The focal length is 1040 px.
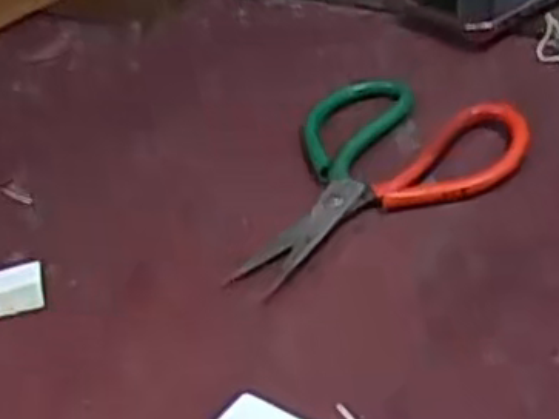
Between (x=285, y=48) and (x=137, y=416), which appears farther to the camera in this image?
(x=285, y=48)

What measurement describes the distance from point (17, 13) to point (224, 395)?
1.413ft

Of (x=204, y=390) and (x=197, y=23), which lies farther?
(x=197, y=23)

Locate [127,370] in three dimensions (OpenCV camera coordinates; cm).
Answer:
(-6.9, 7.4, 48.7)

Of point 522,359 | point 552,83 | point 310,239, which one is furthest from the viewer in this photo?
point 552,83

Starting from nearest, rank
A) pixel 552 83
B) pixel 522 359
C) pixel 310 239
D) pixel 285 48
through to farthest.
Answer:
pixel 522 359
pixel 310 239
pixel 552 83
pixel 285 48

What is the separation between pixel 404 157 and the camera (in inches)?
22.91

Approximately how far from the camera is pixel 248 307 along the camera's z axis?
19.96 inches

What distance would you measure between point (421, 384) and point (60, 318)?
7.28 inches

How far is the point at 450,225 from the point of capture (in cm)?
53.5

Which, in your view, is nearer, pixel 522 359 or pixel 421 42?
pixel 522 359

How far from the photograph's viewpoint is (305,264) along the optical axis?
51.5 centimetres

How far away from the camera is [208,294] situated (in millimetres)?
521

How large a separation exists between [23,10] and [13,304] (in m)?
0.33

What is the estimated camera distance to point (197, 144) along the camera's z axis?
2.132 feet

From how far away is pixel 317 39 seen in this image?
0.71 meters

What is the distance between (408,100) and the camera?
2.039ft

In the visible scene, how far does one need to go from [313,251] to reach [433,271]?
0.06 m

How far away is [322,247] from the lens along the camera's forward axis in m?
0.53

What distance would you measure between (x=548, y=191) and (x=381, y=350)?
0.14m

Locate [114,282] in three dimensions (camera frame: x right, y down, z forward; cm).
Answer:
(-8.4, 3.7, 54.2)

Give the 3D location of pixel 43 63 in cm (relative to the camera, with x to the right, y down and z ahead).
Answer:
(-15.8, -9.9, 71.8)

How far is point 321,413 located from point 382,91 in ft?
0.80
